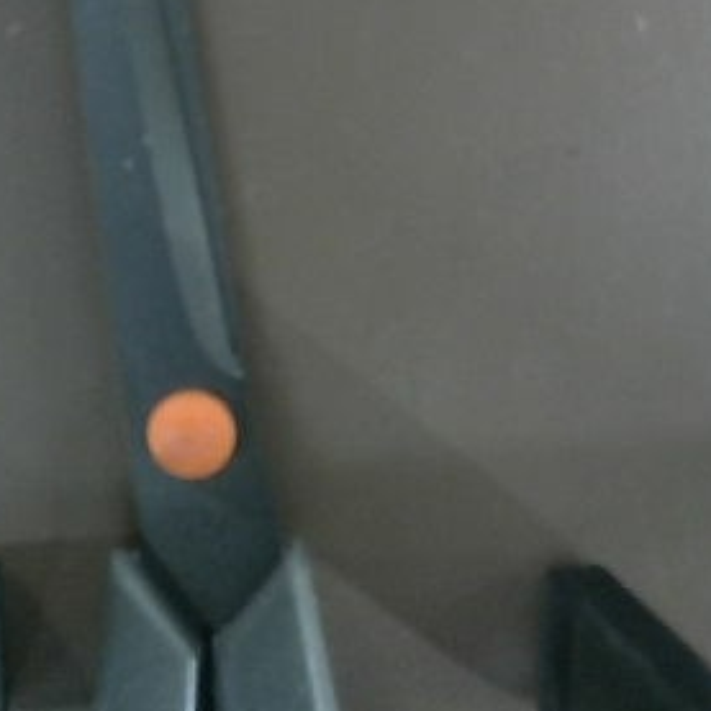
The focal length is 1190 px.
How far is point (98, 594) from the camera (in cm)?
13.2
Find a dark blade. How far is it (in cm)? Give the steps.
Position in the image: (211, 535)
Edge pixels: (94, 172), (207, 153)
Span in pixels = √((207 − 94)² + (172 − 153)²) = 115 px
Real span ≈ 1.2 cm
Distance from the camera = focal length × real span / span in pixels = 1190 × 1.2 / 115 = 12.4 cm
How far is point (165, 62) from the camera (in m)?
0.12
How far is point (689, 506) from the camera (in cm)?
12.6
